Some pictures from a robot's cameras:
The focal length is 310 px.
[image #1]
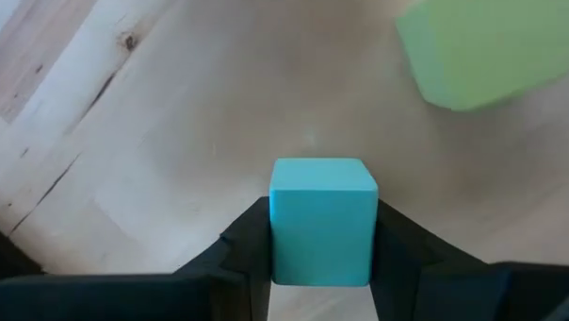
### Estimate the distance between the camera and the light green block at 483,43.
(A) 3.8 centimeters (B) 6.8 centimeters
(B) 6.8 centimeters

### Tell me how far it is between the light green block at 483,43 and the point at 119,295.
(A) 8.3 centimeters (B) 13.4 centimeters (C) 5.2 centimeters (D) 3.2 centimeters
(A) 8.3 centimeters

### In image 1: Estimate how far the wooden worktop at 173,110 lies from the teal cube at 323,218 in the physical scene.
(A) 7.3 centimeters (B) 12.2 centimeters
(A) 7.3 centimeters

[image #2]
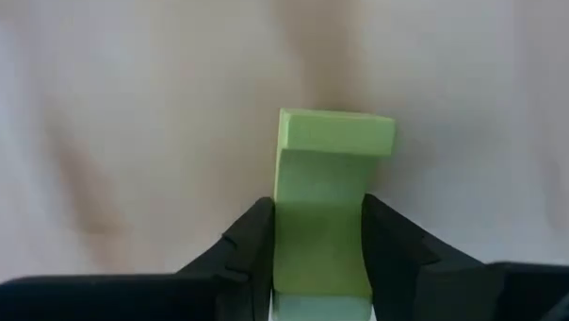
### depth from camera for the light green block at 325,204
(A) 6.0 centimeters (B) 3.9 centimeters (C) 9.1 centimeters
(C) 9.1 centimeters

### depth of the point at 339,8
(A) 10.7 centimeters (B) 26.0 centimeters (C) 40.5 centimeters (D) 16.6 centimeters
(A) 10.7 centimeters

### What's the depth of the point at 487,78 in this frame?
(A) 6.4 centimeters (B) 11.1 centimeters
(B) 11.1 centimeters

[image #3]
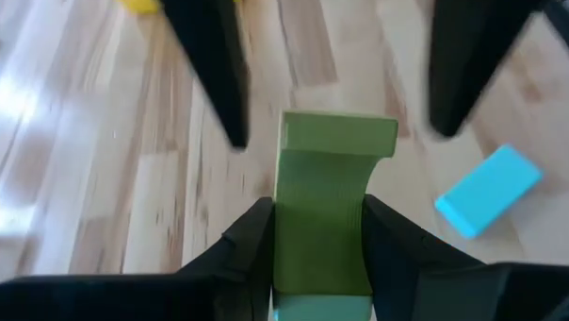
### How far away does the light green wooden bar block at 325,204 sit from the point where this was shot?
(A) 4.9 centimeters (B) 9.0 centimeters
(B) 9.0 centimeters

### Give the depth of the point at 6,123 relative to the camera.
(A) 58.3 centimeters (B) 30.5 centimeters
(B) 30.5 centimeters

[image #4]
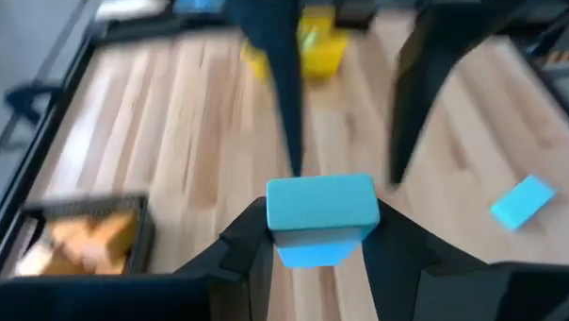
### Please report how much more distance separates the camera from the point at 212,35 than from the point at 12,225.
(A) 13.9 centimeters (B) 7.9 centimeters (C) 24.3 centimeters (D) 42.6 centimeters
(C) 24.3 centimeters

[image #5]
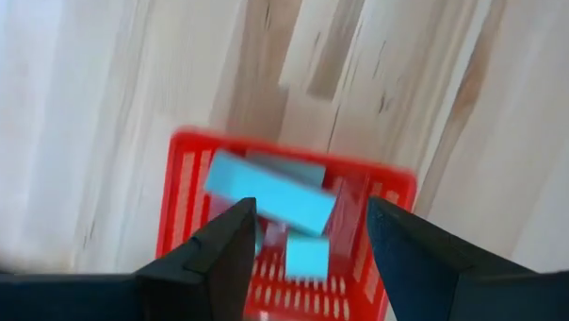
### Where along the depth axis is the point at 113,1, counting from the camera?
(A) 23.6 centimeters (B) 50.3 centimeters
(A) 23.6 centimeters

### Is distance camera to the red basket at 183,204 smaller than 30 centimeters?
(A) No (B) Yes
(B) Yes

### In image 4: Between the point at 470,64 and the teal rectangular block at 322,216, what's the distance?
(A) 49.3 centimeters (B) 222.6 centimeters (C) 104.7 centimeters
(A) 49.3 centimeters

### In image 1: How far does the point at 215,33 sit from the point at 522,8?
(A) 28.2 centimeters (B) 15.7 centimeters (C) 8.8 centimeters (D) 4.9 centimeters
(C) 8.8 centimeters

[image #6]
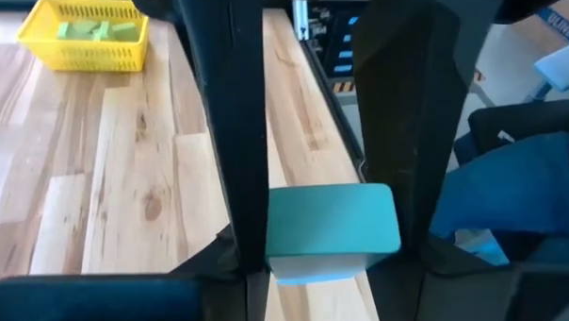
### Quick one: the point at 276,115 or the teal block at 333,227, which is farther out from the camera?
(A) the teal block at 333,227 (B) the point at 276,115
(B) the point at 276,115

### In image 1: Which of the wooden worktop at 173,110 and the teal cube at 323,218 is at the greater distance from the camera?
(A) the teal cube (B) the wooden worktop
(B) the wooden worktop

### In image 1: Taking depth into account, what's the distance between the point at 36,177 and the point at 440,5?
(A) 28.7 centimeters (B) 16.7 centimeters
(B) 16.7 centimeters

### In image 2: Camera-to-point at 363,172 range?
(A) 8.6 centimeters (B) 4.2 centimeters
(A) 8.6 centimeters

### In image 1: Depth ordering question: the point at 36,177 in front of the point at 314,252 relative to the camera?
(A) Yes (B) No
(B) No

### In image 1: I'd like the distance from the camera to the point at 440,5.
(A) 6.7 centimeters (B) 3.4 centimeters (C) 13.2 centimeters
(A) 6.7 centimeters

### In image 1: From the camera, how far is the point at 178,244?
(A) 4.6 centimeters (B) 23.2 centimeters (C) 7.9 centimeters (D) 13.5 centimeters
(D) 13.5 centimeters

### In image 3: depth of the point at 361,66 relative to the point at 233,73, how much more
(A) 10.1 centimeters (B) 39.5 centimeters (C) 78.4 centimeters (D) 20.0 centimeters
(D) 20.0 centimeters

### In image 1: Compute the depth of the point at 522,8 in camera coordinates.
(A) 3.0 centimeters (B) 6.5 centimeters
(B) 6.5 centimeters

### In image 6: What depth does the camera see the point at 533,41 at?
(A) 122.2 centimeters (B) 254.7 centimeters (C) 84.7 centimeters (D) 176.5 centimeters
(B) 254.7 centimeters

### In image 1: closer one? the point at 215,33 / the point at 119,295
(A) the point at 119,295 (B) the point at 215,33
(A) the point at 119,295

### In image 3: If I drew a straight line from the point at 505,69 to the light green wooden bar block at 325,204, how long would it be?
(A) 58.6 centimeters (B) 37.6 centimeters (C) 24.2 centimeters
(C) 24.2 centimeters

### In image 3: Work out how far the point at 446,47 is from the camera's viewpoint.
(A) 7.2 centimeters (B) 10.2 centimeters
(A) 7.2 centimeters

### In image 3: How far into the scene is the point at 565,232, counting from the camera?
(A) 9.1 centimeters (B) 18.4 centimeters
(B) 18.4 centimeters

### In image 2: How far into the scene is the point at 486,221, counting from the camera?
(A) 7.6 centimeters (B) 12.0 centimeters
(B) 12.0 centimeters

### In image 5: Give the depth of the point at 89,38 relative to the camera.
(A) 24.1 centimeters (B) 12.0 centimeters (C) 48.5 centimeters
(A) 24.1 centimeters

